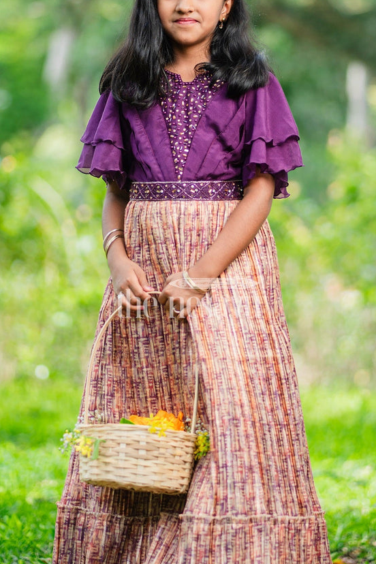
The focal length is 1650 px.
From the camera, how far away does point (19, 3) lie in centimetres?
2371

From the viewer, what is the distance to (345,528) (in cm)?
711

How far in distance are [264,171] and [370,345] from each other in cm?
1028

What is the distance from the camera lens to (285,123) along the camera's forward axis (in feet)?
16.3

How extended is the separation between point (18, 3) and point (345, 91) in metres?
10.4

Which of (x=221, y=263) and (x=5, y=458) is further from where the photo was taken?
(x=5, y=458)

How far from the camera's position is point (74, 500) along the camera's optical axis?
5.00 m

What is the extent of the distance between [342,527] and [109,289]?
2.32 m

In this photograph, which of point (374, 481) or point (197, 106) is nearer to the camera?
point (197, 106)

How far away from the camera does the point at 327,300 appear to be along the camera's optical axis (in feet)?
49.4

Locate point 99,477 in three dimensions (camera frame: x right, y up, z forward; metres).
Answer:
(-0.23, -0.52, 4.36)

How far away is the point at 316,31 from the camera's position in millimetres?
25548

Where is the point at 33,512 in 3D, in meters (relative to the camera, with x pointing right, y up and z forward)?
(-0.66, -0.98, 7.00)

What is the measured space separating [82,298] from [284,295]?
2.30 meters

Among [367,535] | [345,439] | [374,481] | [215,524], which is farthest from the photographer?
[345,439]

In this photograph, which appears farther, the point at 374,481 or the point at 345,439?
the point at 345,439

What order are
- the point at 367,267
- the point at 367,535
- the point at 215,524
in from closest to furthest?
the point at 215,524, the point at 367,535, the point at 367,267

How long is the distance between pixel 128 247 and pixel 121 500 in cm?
78

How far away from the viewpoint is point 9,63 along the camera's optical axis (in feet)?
134

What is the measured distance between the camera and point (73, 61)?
104ft

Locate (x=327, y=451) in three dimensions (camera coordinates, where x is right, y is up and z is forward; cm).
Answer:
(85, -104, 1010)

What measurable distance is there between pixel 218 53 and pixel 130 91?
322 millimetres

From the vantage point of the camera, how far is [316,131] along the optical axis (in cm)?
3121
